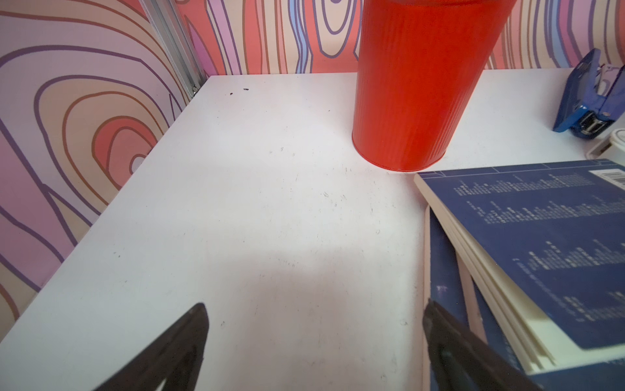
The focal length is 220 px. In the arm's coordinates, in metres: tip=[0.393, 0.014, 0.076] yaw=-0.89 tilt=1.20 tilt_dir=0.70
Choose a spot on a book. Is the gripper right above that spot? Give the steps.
Book: pixel (532, 222)
Spot straight below the gripper: (318, 345)
Offset right in the picture ≈ 0.143 m
Offset up in the picture ≈ 0.056 m
Picture right, in the arm's axes = (cos(yaw), sin(yaw)) = (cos(-0.89), sin(-0.89)) = (0.629, -0.777)
Picture up, in the arm's axes = (-sin(yaw), cos(yaw)) = (0.777, 0.629)
Move = offset right × picture right + offset up × picture up = 0.143 × (0.629, -0.777) + 0.056 × (0.777, 0.629) = (0.133, -0.076) m
Target = tip + move = (0.393, 0.014) + (0.133, -0.076) = (0.526, -0.062) m
Distance to move = √(0.133² + (-0.076)²) = 0.153 m
Lined up (within 0.02 m)? 0.153 ≥ 0.02, so no
